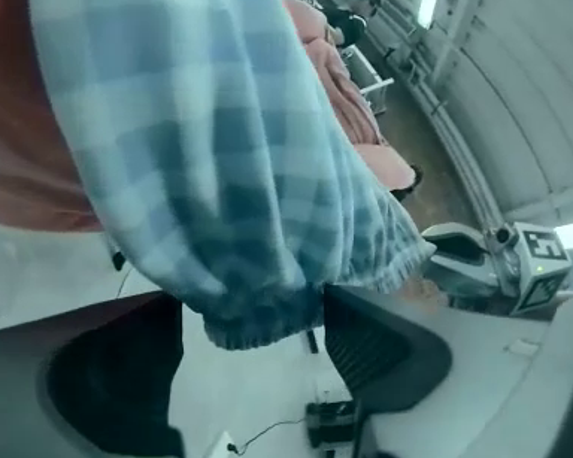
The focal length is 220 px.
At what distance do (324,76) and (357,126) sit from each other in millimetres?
160

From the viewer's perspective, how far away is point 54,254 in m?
0.42

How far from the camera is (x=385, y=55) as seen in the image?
255.0 cm

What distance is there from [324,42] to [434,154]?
293.1 cm

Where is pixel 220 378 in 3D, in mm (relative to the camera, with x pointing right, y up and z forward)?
(-272, -683, 931)

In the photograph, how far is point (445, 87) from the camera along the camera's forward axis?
2414 mm

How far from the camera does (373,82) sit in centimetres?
241.0

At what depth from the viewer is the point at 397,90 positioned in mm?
2852

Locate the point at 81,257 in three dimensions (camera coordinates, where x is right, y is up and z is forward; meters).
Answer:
(-0.576, -0.111, 0.499)

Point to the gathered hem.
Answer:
[254,318]

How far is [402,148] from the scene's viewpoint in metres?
2.82

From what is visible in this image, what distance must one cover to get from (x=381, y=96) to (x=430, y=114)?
73.5 centimetres

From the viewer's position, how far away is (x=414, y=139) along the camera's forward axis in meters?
2.79

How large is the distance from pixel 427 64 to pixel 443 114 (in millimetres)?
774

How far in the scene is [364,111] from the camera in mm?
518
